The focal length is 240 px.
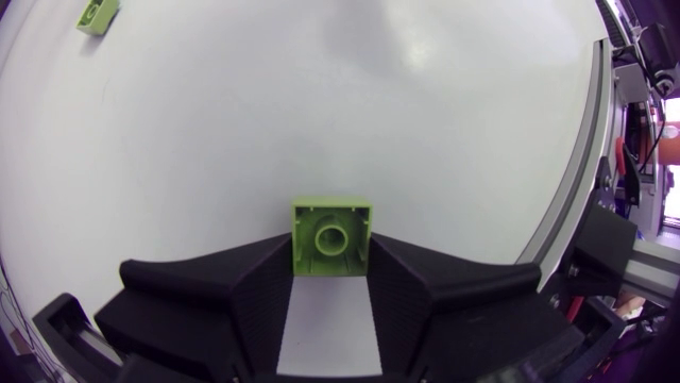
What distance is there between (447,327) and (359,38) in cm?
13.9

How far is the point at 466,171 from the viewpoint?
0.13 metres

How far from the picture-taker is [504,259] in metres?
0.14

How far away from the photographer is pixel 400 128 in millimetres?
128

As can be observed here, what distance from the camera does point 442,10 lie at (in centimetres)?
12.8

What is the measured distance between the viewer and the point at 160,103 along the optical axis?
0.378 ft

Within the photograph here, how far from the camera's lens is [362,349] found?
13.3cm

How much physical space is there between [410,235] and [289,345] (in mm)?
107

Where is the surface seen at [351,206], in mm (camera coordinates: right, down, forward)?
(8, 13, 94)

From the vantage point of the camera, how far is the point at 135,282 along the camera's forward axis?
0.04 m

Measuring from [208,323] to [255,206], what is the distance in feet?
0.29

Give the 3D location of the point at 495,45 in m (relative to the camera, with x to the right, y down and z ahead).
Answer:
(0.126, -0.098, 0.132)

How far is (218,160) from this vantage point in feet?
0.39

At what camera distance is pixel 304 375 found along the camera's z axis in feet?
0.43

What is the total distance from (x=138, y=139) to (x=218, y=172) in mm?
63

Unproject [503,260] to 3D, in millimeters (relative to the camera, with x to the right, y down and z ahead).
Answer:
(131, 66, 140)

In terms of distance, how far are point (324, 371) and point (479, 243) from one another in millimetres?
143

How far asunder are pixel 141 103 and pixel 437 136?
0.18 meters
